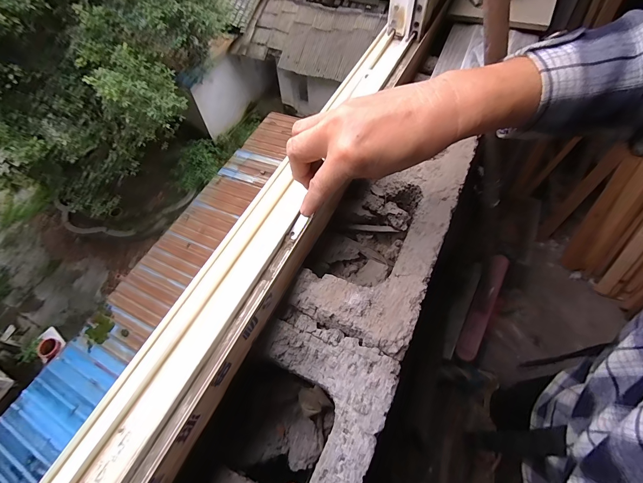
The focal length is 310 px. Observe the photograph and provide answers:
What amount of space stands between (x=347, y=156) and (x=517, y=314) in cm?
108.9

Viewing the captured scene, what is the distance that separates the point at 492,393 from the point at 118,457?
0.888 meters

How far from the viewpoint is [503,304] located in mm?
1041

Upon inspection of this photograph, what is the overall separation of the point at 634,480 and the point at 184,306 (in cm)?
34.8

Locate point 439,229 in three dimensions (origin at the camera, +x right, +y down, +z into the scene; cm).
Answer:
(11.8, -1.2, 31.2)

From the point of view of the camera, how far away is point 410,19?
440 millimetres

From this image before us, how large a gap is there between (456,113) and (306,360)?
0.239m

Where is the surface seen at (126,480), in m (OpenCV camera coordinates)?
(-0.124, 0.152, 0.198)

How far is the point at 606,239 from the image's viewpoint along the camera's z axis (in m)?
1.330

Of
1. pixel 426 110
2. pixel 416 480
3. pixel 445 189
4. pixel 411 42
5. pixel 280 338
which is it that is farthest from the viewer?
pixel 416 480

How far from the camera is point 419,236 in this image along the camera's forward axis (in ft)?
1.015

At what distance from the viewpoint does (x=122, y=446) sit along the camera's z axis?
218 mm

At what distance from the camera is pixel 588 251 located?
140.2cm

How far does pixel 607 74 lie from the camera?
0.741ft

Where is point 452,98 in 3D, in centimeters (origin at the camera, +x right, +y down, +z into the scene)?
(9.2, -10.0, 21.8)

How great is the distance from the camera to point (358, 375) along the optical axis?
0.247m

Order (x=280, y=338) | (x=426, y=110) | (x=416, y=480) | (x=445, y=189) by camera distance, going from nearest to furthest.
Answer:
(x=426, y=110) < (x=280, y=338) < (x=445, y=189) < (x=416, y=480)

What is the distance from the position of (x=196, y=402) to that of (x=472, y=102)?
284 mm

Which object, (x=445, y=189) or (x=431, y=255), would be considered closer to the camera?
(x=431, y=255)

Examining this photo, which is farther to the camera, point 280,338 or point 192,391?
point 280,338

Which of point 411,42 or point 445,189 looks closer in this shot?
point 445,189

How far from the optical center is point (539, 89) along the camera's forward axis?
225 mm

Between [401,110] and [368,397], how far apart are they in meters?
0.214
